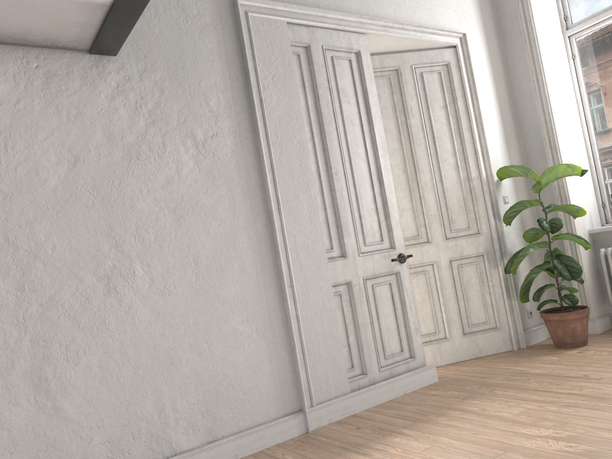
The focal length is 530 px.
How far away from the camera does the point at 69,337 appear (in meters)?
2.75

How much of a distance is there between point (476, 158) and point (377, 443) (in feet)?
9.36

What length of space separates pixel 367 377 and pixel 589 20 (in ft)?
13.1

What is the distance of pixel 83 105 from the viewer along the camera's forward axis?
296 cm

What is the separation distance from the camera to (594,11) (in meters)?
5.02

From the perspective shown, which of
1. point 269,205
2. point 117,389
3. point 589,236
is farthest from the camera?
point 589,236

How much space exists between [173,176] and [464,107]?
2904 millimetres

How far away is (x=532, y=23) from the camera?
4994 millimetres

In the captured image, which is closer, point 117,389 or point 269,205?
point 117,389

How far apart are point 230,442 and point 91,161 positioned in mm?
1803

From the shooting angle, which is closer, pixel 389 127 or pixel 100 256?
pixel 100 256

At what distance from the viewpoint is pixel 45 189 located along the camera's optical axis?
2787mm

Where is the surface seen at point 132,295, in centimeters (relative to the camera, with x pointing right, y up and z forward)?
(-97, -34, 296)

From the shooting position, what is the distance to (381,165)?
4165mm

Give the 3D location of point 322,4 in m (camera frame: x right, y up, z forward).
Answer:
(0.13, 1.75, 4.04)

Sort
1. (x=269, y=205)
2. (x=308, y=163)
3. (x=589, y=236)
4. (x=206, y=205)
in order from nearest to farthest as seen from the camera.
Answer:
(x=206, y=205)
(x=269, y=205)
(x=308, y=163)
(x=589, y=236)

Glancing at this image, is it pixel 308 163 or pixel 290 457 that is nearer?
pixel 290 457

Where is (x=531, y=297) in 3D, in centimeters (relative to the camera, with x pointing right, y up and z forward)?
(210, -60, 496)

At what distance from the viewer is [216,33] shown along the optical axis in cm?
349

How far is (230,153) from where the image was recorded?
342 cm

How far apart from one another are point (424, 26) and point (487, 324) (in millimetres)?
2676

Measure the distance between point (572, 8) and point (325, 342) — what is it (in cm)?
415

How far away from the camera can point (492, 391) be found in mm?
3617
